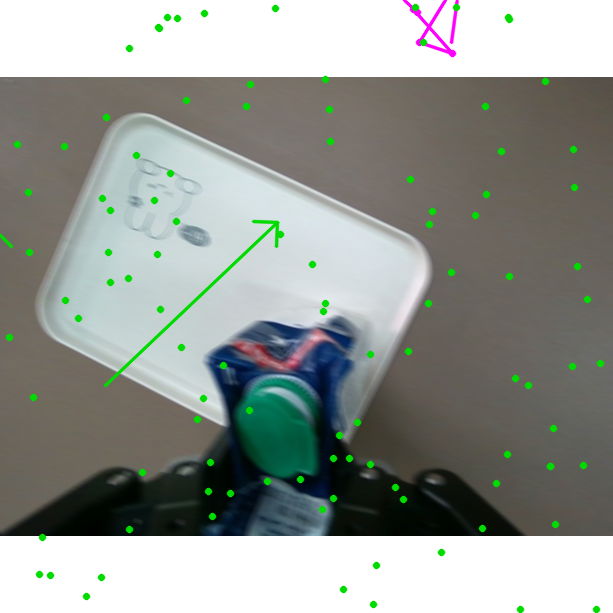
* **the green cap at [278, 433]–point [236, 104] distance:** 31.1 centimetres.
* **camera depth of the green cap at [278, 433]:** 11.4 centimetres.
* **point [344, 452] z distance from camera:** 12.9 centimetres.
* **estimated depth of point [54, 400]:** 34.9 centimetres.
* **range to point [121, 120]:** 33.0 centimetres.
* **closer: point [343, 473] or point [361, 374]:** Point [343, 473].
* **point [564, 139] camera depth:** 30.9 centimetres.
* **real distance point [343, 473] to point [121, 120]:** 35.6 centimetres.
